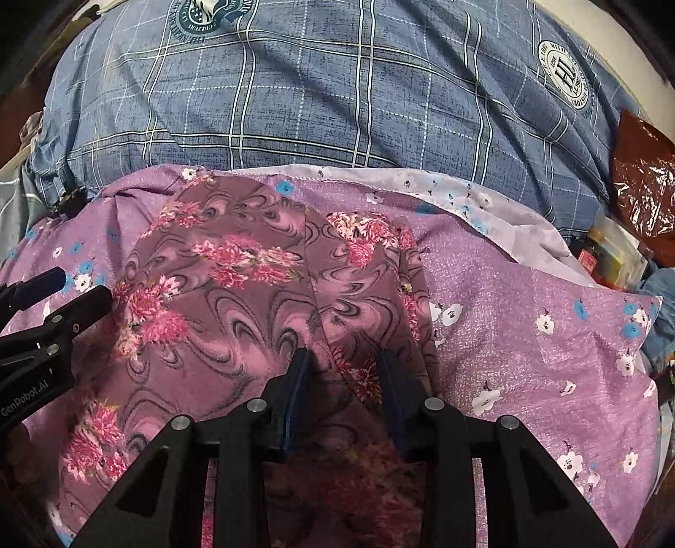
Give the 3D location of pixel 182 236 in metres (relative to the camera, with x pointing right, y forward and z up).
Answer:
(-0.112, 0.156, 0.036)

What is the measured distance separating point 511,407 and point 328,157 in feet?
0.99

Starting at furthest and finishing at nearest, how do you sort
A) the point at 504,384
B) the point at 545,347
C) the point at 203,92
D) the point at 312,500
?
the point at 203,92
the point at 545,347
the point at 504,384
the point at 312,500

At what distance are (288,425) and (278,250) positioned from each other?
0.12 metres

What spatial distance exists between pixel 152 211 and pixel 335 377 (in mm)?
273

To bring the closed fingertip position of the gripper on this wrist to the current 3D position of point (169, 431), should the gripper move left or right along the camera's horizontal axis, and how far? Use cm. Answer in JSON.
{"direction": "left", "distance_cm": 5.4}

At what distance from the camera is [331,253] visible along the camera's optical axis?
17.9 cm

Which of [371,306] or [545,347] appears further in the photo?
[545,347]

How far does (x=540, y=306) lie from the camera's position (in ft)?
0.62

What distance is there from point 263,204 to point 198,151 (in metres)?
0.17

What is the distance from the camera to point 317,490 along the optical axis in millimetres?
82

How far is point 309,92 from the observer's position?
0.24m

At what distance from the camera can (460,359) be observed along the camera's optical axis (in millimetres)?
151

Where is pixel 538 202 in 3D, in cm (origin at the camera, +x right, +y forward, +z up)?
(28.6, 28.4, 12.4)

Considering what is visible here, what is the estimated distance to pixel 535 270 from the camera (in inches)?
8.14

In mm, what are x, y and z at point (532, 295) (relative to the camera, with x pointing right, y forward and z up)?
(174, 191, -7)

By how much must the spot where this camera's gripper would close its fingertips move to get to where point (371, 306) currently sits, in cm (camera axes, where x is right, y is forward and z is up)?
(1.5, 1.2, 2.6)

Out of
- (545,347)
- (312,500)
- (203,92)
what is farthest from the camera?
(203,92)

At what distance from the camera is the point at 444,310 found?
0.19 metres

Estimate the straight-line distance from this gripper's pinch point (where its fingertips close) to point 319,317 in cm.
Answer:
2.5

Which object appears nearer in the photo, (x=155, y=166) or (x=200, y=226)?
(x=200, y=226)

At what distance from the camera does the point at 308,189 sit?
26.5 cm

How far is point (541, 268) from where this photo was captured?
0.22 m

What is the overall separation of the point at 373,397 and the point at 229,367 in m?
0.07

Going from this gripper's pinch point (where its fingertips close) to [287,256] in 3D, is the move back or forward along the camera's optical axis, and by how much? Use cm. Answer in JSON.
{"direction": "forward", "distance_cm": 3.7}

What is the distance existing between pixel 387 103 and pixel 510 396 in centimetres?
31.0
